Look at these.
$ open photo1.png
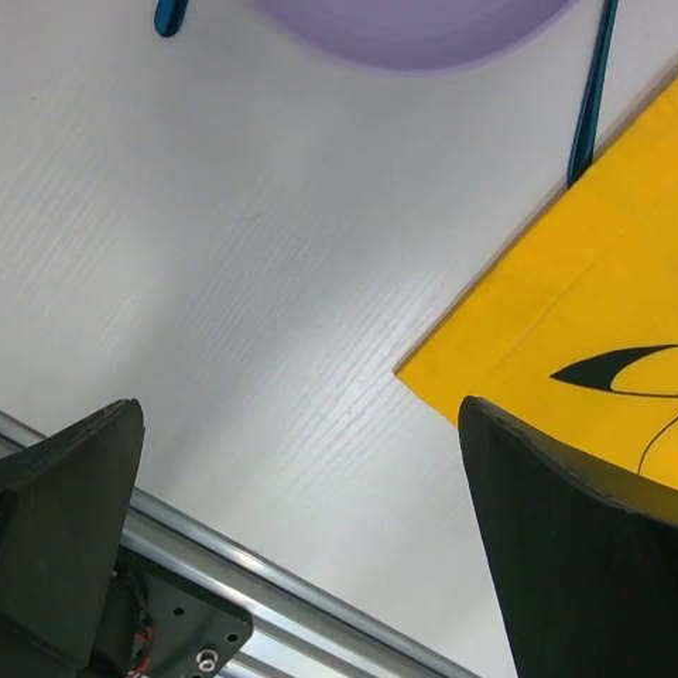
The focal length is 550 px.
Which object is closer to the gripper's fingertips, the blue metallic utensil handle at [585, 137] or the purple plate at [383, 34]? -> purple plate
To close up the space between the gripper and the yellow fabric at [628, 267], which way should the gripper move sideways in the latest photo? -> right
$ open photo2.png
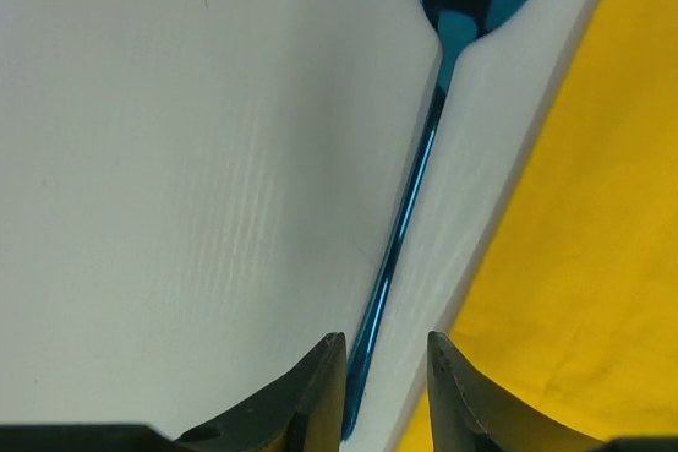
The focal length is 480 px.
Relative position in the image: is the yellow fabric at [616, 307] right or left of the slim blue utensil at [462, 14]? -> right
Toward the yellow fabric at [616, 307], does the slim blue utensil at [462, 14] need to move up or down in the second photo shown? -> down
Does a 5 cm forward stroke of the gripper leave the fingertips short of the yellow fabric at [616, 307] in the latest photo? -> No.
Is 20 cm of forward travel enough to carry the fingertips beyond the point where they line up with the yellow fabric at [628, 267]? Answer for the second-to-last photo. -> Yes.
